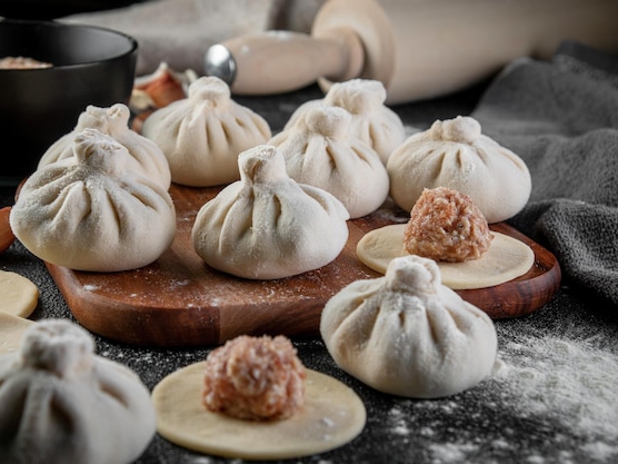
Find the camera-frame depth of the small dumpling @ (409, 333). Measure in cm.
59.5 centimetres.
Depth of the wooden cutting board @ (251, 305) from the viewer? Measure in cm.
64.9 centimetres.
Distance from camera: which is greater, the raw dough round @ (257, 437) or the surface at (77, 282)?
The surface at (77, 282).
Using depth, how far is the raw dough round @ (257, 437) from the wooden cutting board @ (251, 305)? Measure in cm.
9.8 centimetres.
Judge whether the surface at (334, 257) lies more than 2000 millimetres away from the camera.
No.
